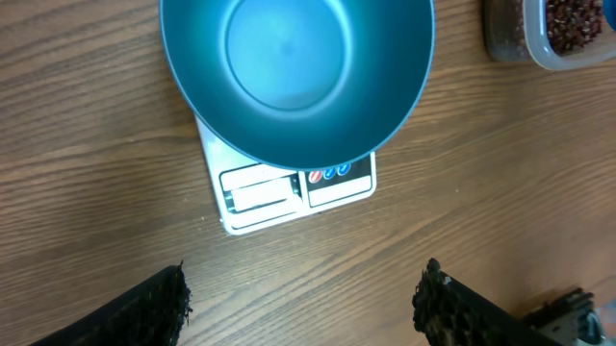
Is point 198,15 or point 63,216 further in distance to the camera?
point 63,216

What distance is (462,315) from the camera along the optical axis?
74 mm

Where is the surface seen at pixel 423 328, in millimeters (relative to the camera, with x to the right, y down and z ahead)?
(36, 49, 98)

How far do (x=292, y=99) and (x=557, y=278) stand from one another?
490 millimetres

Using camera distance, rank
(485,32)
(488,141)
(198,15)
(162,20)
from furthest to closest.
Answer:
1. (488,141)
2. (485,32)
3. (198,15)
4. (162,20)

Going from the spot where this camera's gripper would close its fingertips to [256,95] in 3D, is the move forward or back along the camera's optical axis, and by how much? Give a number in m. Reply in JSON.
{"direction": "forward", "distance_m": 0.147}

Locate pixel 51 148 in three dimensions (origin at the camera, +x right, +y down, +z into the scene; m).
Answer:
(-0.196, -0.019, 0.235)

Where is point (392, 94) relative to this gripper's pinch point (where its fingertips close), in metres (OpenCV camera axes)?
(0.061, -0.091, 0.131)

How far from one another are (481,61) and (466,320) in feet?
1.165

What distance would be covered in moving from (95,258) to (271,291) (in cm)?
15.9

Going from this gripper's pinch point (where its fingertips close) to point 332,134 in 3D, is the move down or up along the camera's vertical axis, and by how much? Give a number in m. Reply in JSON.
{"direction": "up", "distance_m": 0.064}

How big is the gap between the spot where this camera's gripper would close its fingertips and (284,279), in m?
0.235

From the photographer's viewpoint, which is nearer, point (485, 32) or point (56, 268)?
point (56, 268)

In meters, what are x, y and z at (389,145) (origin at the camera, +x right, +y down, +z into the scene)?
(0.084, -0.030, 0.329)

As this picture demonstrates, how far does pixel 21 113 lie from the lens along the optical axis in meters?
0.226

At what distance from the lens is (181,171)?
0.878ft

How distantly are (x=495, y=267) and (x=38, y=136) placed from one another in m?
0.511

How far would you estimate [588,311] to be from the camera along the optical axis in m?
0.472

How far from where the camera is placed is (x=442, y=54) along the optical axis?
0.330 meters

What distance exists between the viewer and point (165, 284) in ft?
0.268

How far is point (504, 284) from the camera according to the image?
427 mm

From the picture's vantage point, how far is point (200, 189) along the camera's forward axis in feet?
0.903

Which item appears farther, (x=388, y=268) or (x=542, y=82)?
(x=542, y=82)

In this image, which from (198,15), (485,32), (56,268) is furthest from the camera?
(485,32)

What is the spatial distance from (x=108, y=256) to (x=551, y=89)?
524 mm

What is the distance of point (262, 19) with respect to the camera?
235mm
